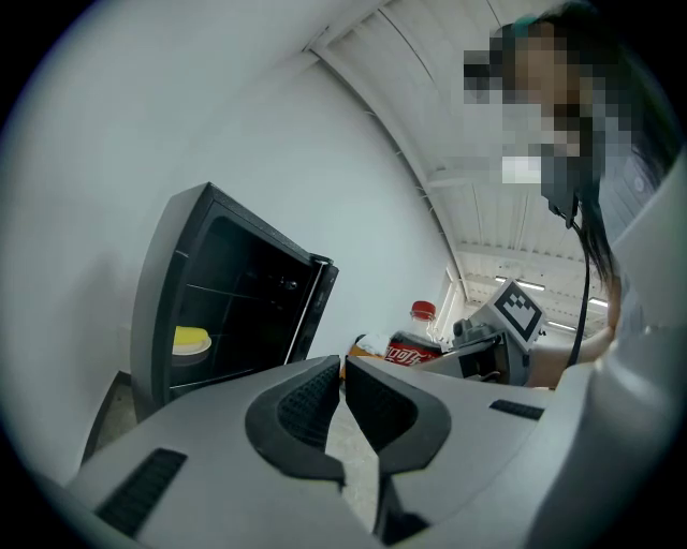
closer: point (442,208) or the bottle at (415,346) ... The bottle at (415,346)
depth at point (306,182) ... 1.0 m
point (480,238) distance to camera ... 2.5 m
depth reading for point (370,297) ... 1.7 m
the bottle at (415,346) distance from point (306,182) ... 1.2 m
depth of point (440,177) ... 1.7 m
